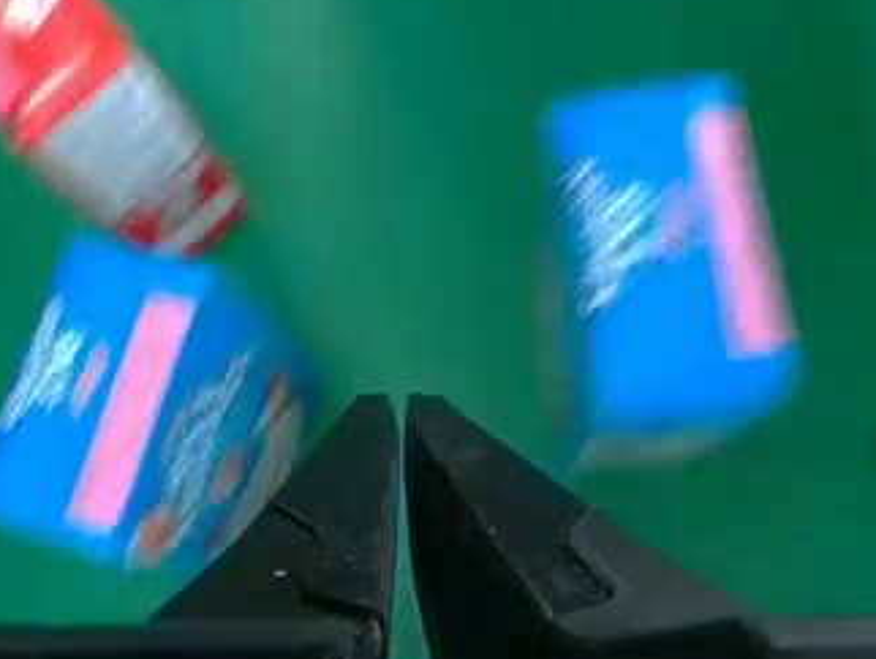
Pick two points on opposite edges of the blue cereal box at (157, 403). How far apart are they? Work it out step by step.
Actual size ≈ 7.1 cm
Edge pixels: (97, 560), (211, 268)
Size in pixels = √((211 - 97)² + (560 - 268)²) = 313 px
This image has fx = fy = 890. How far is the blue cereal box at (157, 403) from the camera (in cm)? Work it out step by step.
Depth = focal length · actual size / size in pixels = 890 · 7.1 / 313 = 20.2 cm
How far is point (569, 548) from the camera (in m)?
0.07
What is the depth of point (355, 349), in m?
0.32
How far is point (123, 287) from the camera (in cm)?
21.1
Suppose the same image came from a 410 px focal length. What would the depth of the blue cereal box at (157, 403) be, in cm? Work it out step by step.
Depth = focal length · actual size / size in pixels = 410 · 7.1 / 313 = 9.3 cm
